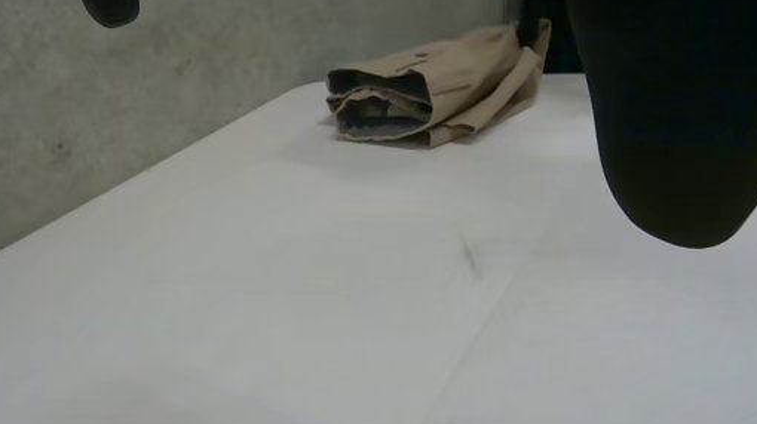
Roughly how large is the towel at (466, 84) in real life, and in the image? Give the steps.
Physical size ≈ 24.6 cm
Endpoints: (336, 121), (542, 64)
Size in the image = sqrt((542 - 336)^2 + (121 - 64)^2) = 214 px
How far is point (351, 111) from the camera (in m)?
0.699
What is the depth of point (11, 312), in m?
0.503
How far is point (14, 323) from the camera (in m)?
0.482
